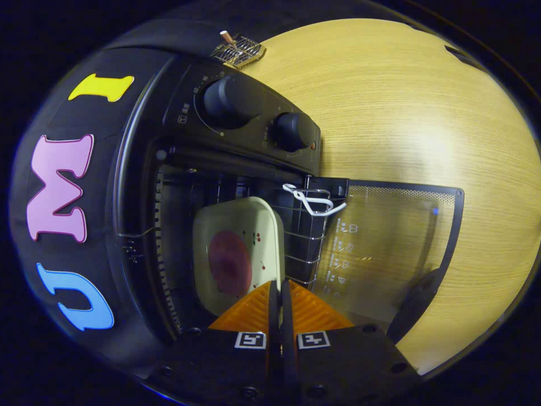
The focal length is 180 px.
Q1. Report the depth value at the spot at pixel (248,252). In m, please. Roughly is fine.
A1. around 0.17 metres

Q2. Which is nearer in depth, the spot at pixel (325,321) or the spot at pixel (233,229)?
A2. the spot at pixel (325,321)

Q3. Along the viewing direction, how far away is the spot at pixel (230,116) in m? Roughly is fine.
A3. around 0.09 metres

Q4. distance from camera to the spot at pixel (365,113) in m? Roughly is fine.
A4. around 0.17 metres

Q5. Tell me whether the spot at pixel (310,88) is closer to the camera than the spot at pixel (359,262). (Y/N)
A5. N

